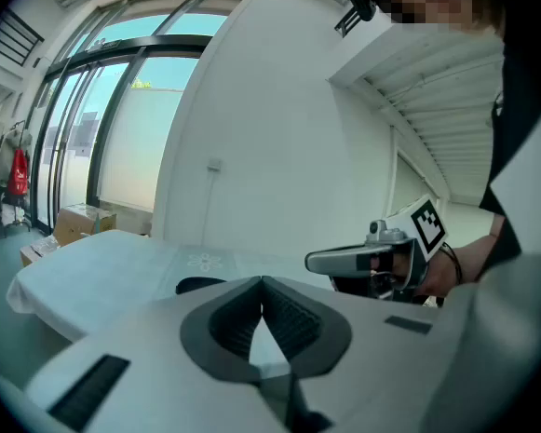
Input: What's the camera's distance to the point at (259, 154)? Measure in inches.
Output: 37.3 in
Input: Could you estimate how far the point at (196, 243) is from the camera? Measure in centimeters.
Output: 93.4 cm
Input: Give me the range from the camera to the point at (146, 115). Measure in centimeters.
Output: 86.0 cm
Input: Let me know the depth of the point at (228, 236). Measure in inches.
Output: 39.0 in
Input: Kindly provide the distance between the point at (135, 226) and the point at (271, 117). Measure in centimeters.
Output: 177.8 cm
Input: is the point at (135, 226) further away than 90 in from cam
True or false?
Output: False
